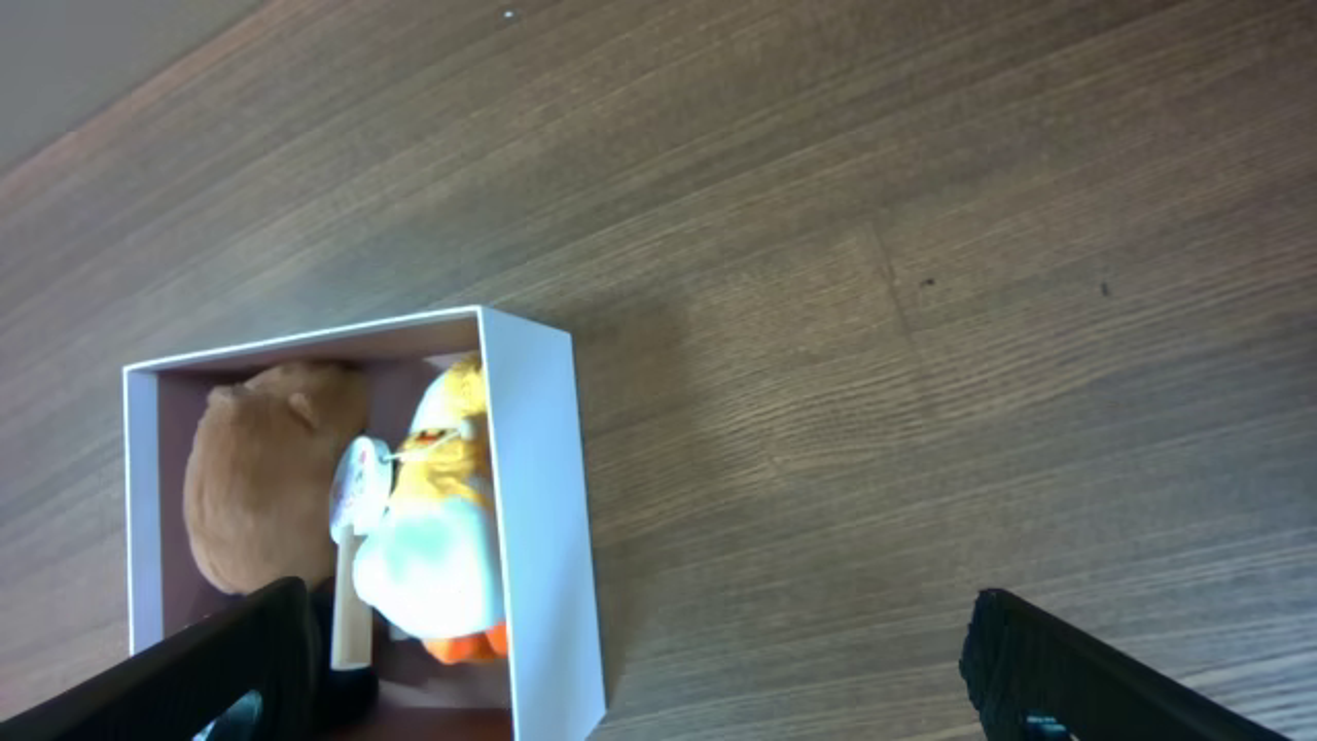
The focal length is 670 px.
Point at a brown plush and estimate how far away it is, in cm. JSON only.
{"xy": [280, 425], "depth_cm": 29.3}
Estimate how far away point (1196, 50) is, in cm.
28.0
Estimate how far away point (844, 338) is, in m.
0.31
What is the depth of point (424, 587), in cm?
28.7
